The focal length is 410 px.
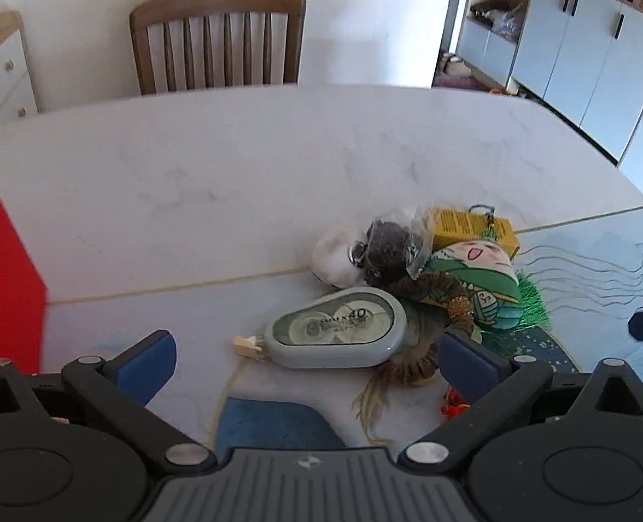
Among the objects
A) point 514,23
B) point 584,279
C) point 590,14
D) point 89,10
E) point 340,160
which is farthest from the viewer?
point 514,23

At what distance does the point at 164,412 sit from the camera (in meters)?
0.207

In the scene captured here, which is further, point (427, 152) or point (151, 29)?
point (151, 29)

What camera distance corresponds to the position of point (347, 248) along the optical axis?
10.54 inches

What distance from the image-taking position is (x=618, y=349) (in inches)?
10.23

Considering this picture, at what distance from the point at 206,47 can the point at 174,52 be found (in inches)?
3.46

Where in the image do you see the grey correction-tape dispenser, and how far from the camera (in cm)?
(340, 328), 23.3 cm

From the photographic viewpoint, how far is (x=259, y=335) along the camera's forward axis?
25.0 centimetres

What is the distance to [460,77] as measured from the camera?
2625 mm

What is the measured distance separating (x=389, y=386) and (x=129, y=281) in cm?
18.7

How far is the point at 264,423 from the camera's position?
0.212 meters

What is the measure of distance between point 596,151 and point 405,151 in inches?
13.01

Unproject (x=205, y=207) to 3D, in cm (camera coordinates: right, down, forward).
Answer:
(-9.4, -4.3, 32.3)

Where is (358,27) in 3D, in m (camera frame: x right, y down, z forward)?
(0.121, -0.716, 1.113)

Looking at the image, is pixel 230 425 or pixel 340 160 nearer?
pixel 230 425

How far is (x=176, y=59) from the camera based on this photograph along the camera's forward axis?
3.110ft

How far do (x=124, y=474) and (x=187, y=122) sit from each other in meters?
0.420

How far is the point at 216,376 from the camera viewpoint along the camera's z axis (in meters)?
0.228
